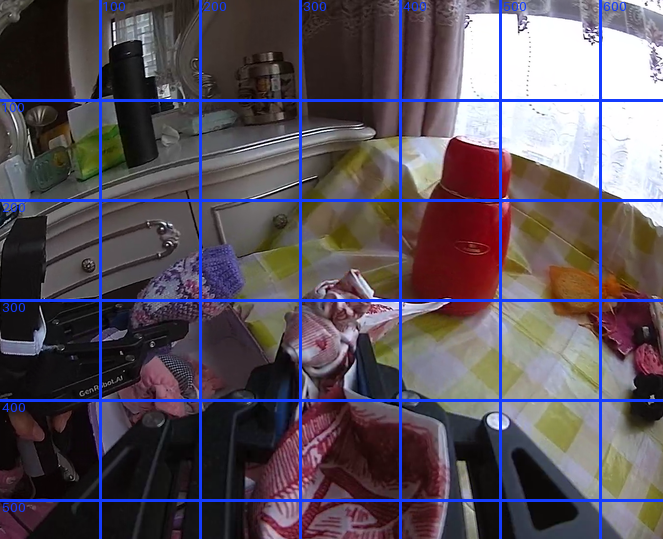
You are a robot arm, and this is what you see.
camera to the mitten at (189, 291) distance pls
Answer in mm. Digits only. 201
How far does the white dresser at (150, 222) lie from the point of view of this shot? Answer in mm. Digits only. 439
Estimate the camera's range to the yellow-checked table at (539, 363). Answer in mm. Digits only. 308
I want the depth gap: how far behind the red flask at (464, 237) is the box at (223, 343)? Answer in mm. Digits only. 161
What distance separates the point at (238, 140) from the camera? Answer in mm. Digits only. 478
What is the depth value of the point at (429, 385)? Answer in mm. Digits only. 307
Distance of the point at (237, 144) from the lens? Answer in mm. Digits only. 446
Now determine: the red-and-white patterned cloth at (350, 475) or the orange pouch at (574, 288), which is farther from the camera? orange pouch
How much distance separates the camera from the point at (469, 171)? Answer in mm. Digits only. 311
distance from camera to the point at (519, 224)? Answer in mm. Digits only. 503
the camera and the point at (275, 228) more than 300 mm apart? Yep
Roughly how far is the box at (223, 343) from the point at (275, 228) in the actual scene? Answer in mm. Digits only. 229
